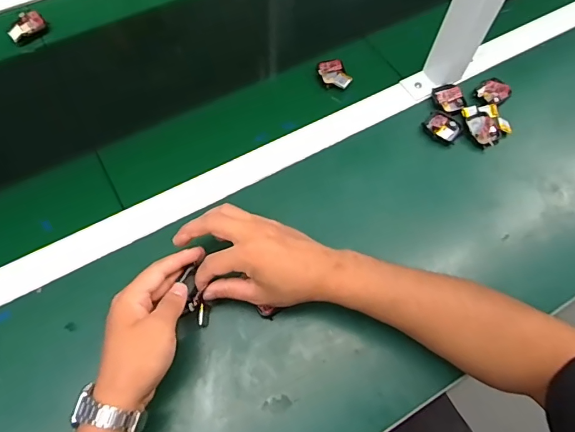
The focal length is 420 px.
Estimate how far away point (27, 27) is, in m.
0.593
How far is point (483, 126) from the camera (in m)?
0.535
